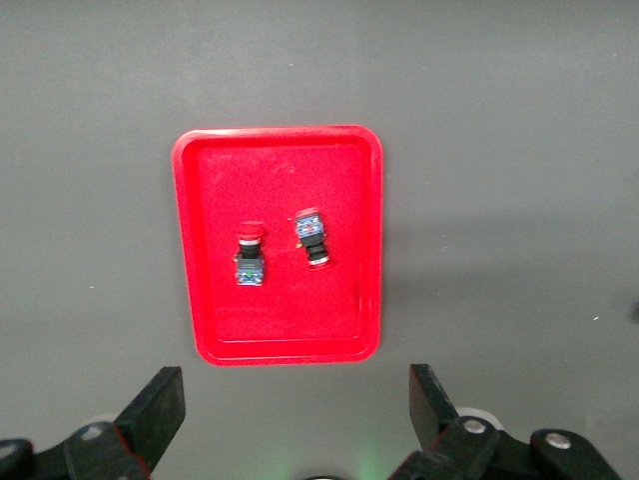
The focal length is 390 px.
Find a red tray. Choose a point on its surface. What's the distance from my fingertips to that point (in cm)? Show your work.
Where the fingertips would meet: at (298, 390), depth ≈ 16.4 cm
Red tray: at (238, 175), depth ≈ 51.5 cm
Ahead = object depth - fingertip depth = 51.5 - 16.4 = 35.1 cm
Right of the fingertips ≈ -10.2 cm
Down from the fingertips ≈ -15.4 cm
Total distance = sqrt(ahead^2 + right^2 + down^2) = sqrt(35.1^2 + (-10.2)^2 + (-15.4)^2) = 39.7 cm
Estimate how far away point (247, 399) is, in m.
0.613
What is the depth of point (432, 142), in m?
0.512
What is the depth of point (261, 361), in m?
0.565
